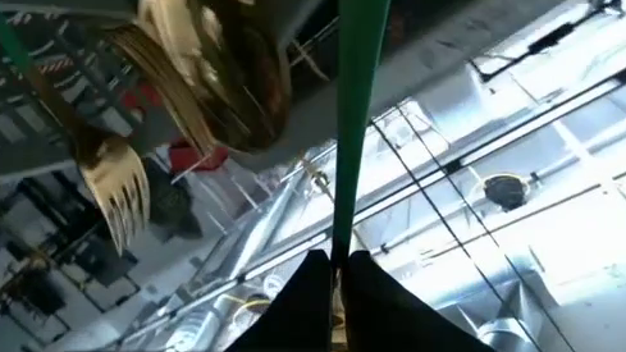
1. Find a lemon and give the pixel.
Not visible.
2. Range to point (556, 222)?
10.4 feet.
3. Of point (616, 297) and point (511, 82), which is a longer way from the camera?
Point (511, 82).
